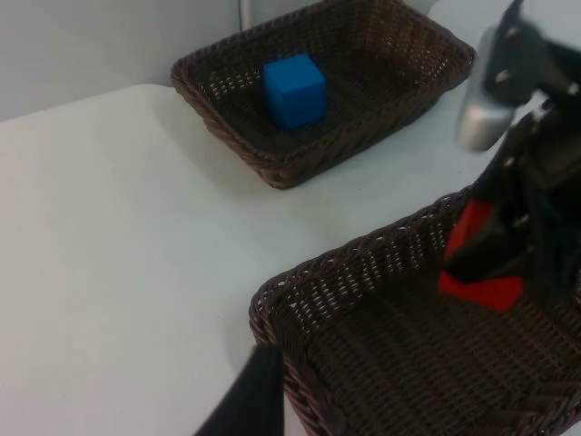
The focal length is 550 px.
<question>How far does the blue cube at column 294, row 92 lie from the point of view of this shot, in inches? Roughly is fine.</question>
<answer>22</answer>
<question>Could a parallel gripper set to 1.2in close around the blue cube at column 294, row 92? Yes or no?</question>
<answer>No.</answer>
<question>Estimate how far the blue cube at column 294, row 92 lies from the red cube at column 481, row 282 in the physical scene. (Unit: inches) Roughly is fine.</question>
<answer>11</answer>
